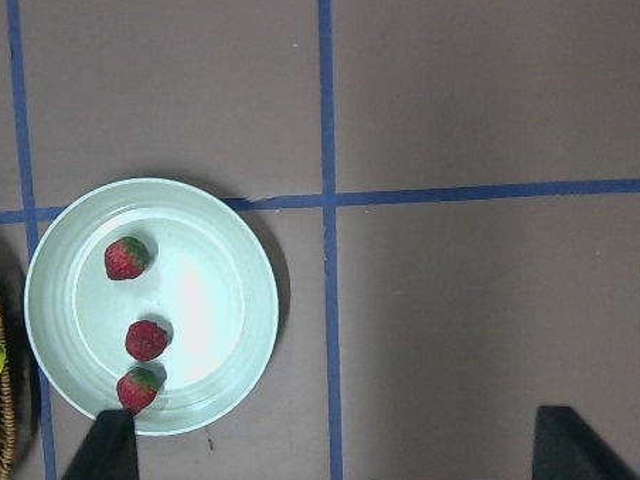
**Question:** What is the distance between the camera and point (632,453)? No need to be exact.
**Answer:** 51 centimetres

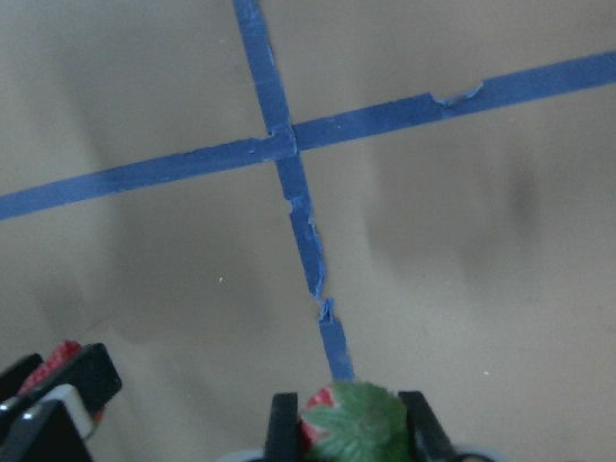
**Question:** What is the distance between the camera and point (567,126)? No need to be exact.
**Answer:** 17 centimetres

